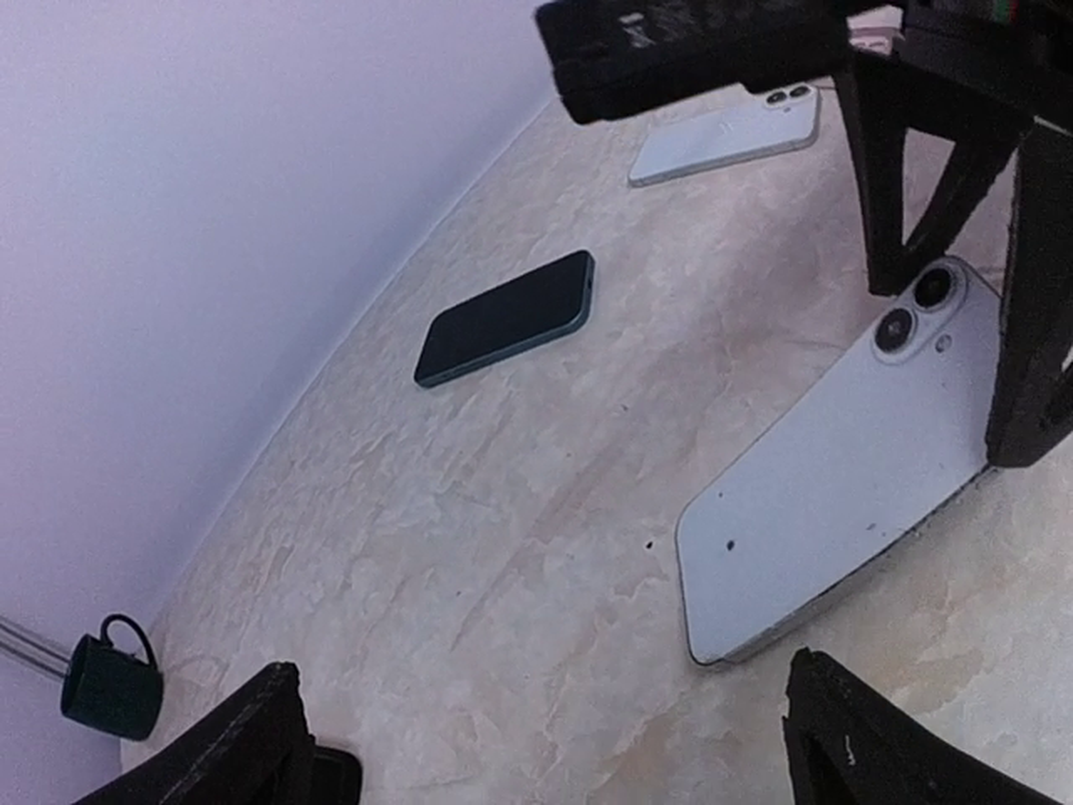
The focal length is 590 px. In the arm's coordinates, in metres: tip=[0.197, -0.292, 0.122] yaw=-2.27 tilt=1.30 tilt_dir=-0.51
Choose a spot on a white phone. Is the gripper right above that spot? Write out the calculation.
White phone: at (837, 487)
Going straight down, the gripper lands at: (750, 759)
Error right in the image ~ 0.054 m
Error up in the image ~ 0.063 m
Image right, in the arm's axes = (cos(yaw), sin(yaw)) = (cos(-2.27), sin(-2.27)) = (-0.644, -0.765)
Image up, in the arm's axes = (-sin(yaw), cos(yaw)) = (0.765, -0.644)
Move = error right * image right + error up * image up = 0.054 * (-0.644, -0.765) + 0.063 * (0.765, -0.644) = (0.013, -0.082) m
Goal = tip + move = (0.197, -0.292) + (0.013, -0.082) = (0.210, -0.374) m
Distance to move = sqrt(0.013**2 + (-0.082)**2) = 0.083 m
Lined up (within 0.02 m)? 0.083 >= 0.02, so no
